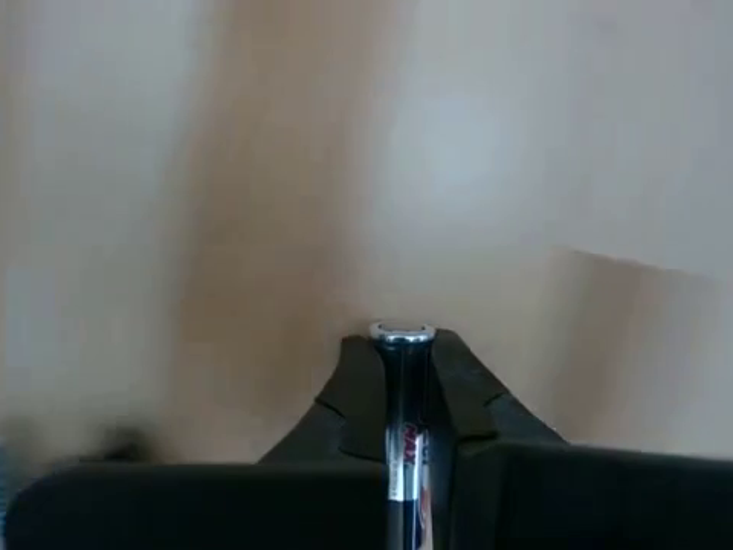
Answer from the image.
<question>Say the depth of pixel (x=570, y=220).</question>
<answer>The depth is 11.7 cm.</answer>
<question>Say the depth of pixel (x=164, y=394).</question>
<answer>The depth is 10.3 cm.</answer>
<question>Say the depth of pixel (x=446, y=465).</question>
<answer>The depth is 6.3 cm.</answer>
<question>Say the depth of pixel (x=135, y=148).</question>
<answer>The depth is 9.7 cm.</answer>
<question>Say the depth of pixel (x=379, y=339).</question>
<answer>The depth is 10.4 cm.</answer>
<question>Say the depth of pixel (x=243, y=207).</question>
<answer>The depth is 10.2 cm.</answer>
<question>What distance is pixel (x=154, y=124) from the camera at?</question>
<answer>9.7 cm, roughly.</answer>
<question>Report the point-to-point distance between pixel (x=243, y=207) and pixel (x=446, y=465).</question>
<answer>I'd say 6.5 cm.</answer>
